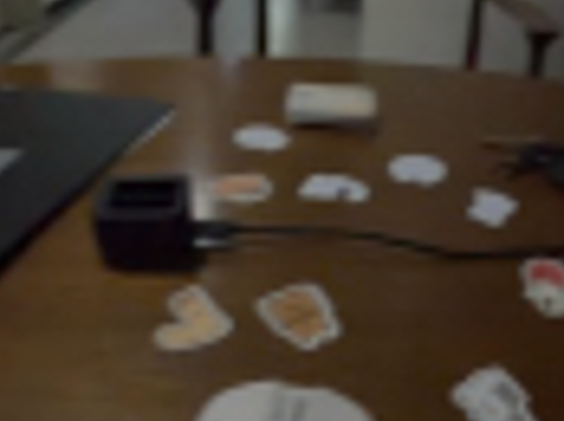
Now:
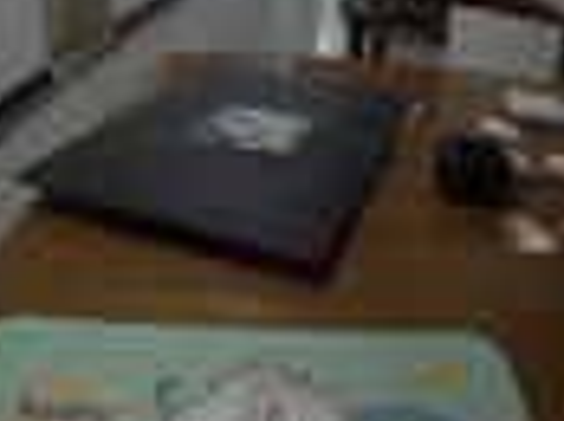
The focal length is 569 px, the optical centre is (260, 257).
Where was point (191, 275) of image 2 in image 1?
out of view
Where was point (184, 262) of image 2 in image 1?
out of view
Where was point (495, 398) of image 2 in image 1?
out of view
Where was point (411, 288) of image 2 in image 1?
out of view
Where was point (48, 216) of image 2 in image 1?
out of view
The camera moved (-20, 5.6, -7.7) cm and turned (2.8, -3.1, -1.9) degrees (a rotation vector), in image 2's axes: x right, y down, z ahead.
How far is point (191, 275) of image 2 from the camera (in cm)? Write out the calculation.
Same point in image 1: out of view, so can't triangulate
Depth by eye ≈ 31.4 cm
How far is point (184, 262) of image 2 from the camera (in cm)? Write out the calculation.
Same point in image 1: out of view, so can't triangulate
Depth by eye ≈ 32.3 cm
